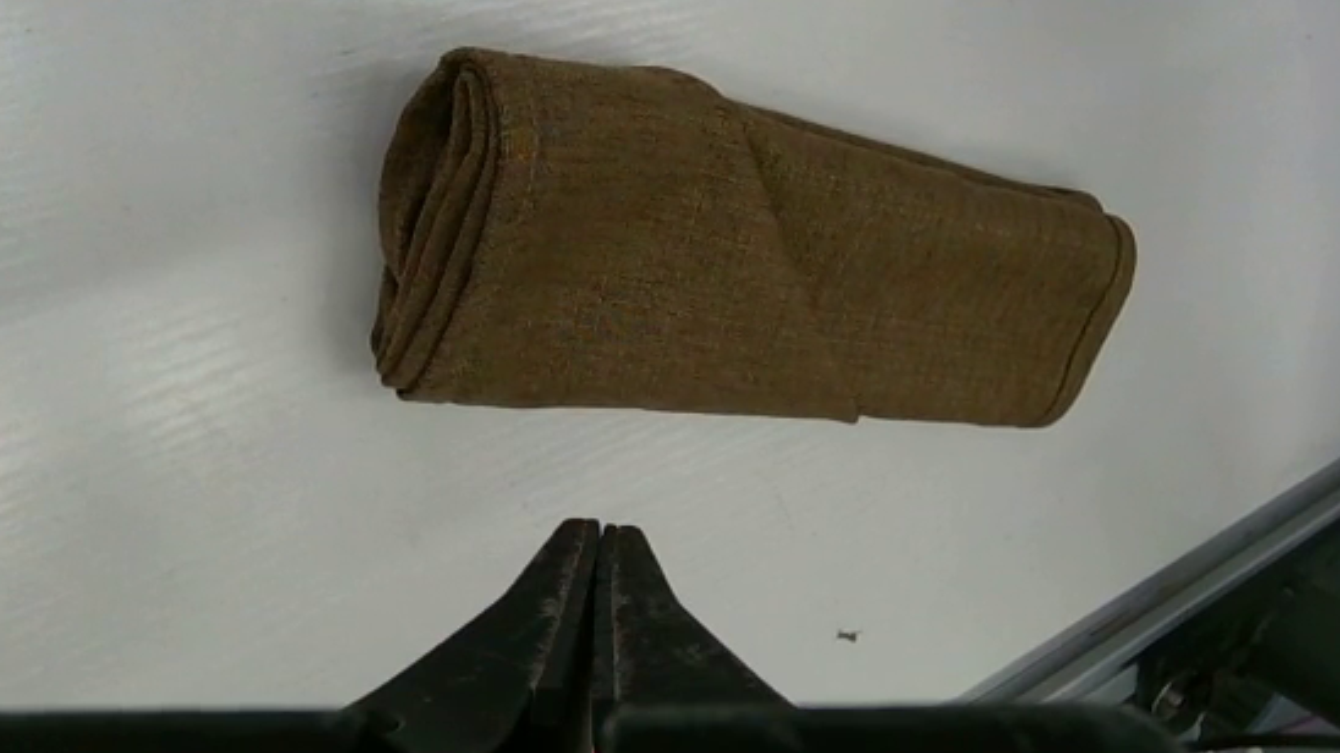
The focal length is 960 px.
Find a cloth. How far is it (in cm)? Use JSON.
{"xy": [612, 235], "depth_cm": 23.5}
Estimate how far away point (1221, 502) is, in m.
0.477
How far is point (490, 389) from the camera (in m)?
0.234
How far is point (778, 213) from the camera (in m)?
0.255
